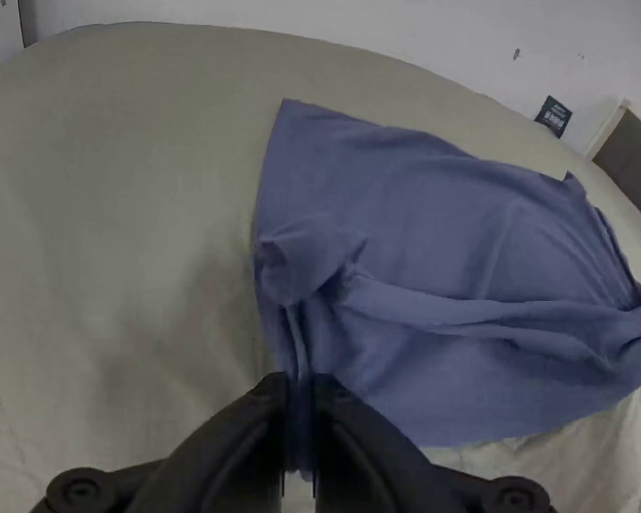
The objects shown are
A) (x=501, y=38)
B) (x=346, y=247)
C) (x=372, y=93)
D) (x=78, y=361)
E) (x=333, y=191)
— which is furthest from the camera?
(x=501, y=38)

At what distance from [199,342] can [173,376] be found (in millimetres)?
24

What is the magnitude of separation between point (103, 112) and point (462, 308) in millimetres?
390

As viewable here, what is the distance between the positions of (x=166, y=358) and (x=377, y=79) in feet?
1.83

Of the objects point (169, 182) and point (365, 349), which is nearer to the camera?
point (365, 349)

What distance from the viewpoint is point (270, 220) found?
20.0 cm

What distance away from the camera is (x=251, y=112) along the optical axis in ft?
0.95

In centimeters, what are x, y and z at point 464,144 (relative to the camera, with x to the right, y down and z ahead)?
(22.2, -16.9, 39.7)

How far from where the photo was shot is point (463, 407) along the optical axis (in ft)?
0.50

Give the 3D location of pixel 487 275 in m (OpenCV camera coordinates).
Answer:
(0.136, 0.016, 0.216)

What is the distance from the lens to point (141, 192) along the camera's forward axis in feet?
0.62

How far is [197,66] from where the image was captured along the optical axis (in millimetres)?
356

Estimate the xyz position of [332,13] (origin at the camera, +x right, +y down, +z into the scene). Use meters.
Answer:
(0.044, -0.670, 0.633)

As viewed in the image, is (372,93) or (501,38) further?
(501,38)

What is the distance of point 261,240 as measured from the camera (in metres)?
0.18

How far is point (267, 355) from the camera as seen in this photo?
0.489ft

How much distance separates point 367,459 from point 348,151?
0.800ft

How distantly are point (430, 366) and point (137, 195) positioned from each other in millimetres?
231

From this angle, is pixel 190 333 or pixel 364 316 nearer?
pixel 190 333

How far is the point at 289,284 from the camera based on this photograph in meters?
0.16

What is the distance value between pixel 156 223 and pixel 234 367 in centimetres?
11.0

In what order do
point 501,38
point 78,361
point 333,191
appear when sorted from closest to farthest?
point 78,361
point 333,191
point 501,38

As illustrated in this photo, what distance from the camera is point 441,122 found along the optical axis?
42.5cm
